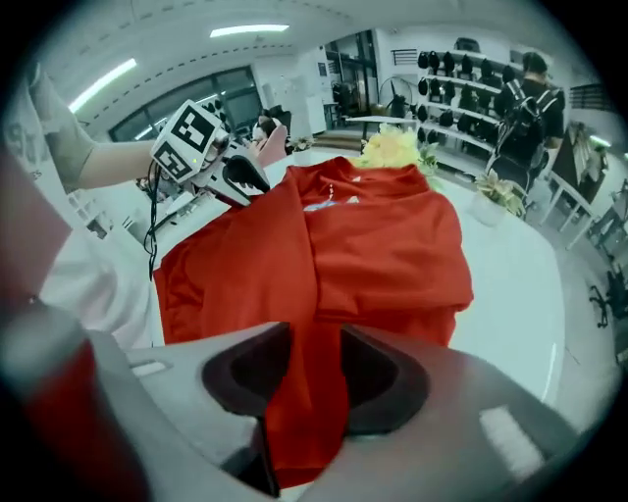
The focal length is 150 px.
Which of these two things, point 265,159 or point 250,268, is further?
point 265,159

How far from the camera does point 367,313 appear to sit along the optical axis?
0.369 feet

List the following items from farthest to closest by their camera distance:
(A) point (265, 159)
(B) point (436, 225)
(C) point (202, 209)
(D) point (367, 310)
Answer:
(A) point (265, 159) → (C) point (202, 209) → (B) point (436, 225) → (D) point (367, 310)

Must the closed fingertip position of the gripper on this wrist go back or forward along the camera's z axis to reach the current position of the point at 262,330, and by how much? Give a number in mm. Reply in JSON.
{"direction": "back", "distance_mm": 27}

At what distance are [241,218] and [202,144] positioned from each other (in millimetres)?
122

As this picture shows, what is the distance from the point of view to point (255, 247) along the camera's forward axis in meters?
0.175

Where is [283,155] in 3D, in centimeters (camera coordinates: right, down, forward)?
(-37.5, -116.6, 159.0)

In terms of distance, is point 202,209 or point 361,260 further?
point 202,209

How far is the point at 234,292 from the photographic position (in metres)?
0.144

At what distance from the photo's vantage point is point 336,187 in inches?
9.15

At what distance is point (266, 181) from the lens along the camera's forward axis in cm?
26.7

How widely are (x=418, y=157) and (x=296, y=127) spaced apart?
4263 mm

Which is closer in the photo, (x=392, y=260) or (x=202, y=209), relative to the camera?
(x=392, y=260)

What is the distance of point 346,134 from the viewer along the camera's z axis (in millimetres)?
3087

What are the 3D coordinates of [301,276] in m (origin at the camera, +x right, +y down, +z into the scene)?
(-0.011, 0.023, 0.135)

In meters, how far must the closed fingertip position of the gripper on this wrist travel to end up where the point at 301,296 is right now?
0.022

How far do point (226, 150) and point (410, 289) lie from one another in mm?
311

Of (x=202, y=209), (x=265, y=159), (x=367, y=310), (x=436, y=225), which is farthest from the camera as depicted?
(x=265, y=159)

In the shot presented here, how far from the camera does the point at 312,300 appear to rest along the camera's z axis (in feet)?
0.388

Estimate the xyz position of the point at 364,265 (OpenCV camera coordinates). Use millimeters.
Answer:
(44, 12, 125)

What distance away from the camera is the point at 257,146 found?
153.5cm

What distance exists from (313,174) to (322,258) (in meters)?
0.208

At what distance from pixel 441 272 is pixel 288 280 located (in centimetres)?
13.9

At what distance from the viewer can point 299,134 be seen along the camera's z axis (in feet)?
10.870

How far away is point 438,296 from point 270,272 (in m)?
0.155

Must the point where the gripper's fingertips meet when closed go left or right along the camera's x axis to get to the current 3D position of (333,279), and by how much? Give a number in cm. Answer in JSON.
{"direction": "right", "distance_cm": 2.4}

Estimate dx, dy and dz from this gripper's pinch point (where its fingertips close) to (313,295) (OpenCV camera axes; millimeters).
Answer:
(6, -16, 14)
